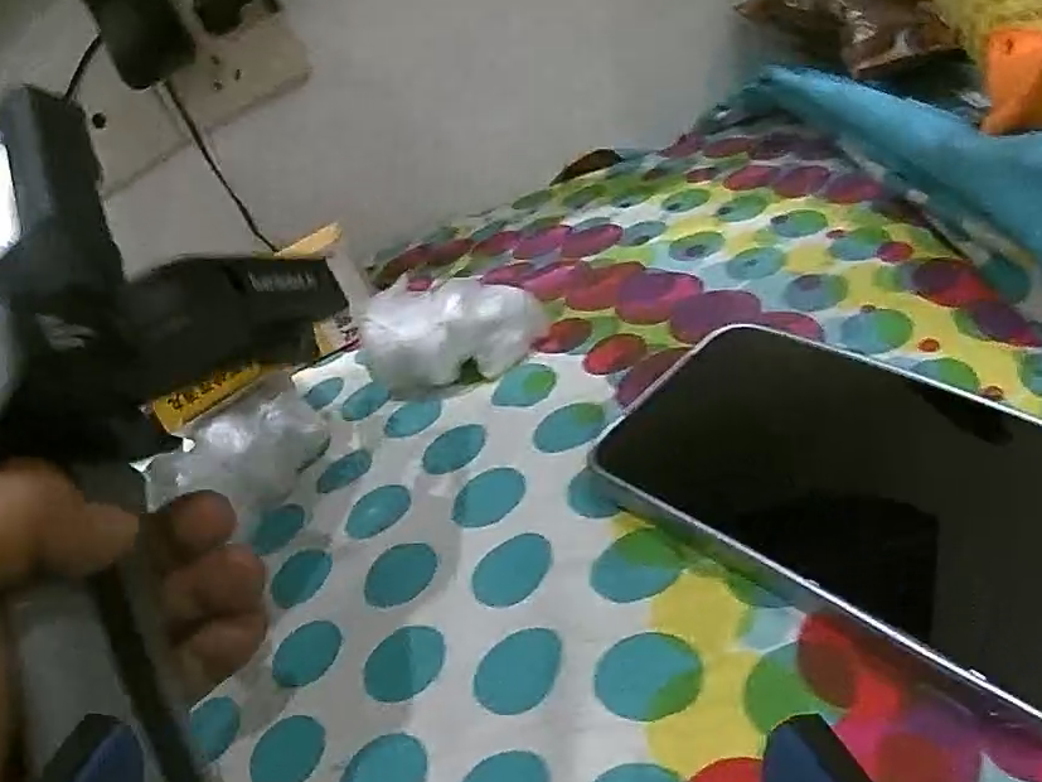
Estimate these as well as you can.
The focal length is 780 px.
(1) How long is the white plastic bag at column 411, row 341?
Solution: 2.8 inches.
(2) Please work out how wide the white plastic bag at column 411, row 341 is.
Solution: 1.4 inches.
